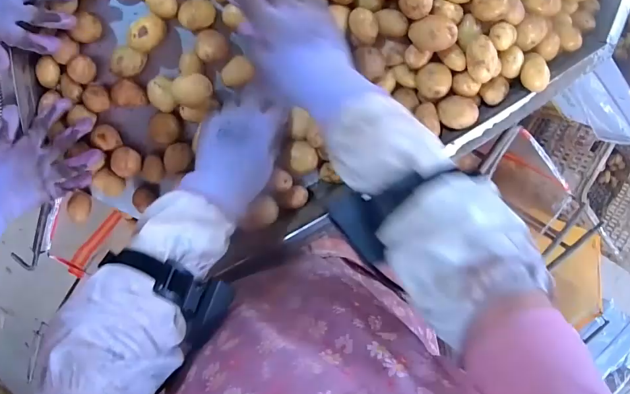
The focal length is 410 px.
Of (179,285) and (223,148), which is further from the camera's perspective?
(223,148)

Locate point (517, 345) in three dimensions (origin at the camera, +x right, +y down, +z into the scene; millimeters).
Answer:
(140, 103, 241)

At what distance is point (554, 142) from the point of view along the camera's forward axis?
104.9 centimetres

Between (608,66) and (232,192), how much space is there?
0.617 meters

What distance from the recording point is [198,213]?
36.6 cm

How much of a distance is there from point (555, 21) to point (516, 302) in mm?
449

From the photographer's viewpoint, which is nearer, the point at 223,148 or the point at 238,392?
the point at 238,392

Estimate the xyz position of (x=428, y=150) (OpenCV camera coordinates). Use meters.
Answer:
(0.095, -0.038, 0.329)

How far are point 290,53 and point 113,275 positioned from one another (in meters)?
0.246

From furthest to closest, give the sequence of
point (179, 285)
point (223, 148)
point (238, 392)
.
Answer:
point (223, 148) → point (179, 285) → point (238, 392)

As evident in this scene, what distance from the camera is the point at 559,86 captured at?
46.9 cm

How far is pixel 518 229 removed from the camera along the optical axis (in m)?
0.299

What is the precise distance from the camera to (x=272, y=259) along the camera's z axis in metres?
0.519

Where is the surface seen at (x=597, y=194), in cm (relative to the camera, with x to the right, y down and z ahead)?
(105.9, 0.3, 124.5)

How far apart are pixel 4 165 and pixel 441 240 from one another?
1.470ft

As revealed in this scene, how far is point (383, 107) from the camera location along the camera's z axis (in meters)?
0.334

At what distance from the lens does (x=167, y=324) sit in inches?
12.28

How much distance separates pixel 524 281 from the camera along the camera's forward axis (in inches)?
10.82

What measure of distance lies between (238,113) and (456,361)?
333 mm

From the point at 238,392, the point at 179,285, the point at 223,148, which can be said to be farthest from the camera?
the point at 223,148

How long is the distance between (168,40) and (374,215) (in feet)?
1.110

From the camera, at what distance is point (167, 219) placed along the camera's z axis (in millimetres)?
347

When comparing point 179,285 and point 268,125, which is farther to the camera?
point 268,125
